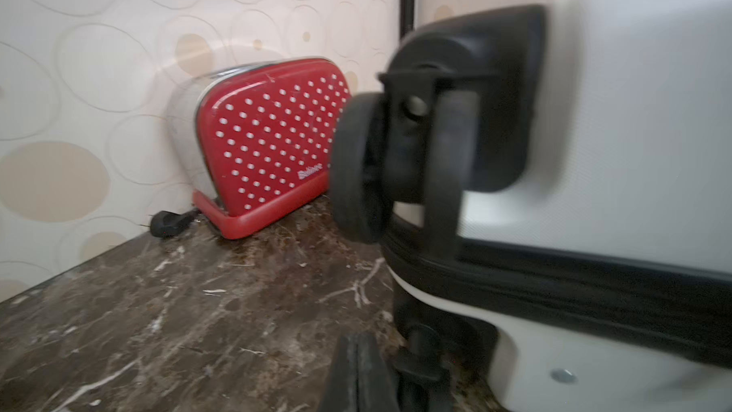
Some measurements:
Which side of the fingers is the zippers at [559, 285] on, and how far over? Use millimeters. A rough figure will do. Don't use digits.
Eighty-six millimetres right
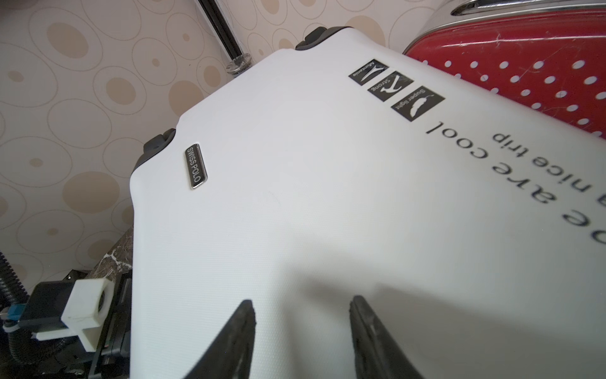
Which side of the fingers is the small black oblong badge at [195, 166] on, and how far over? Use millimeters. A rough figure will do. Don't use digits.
One hundred three millimetres left
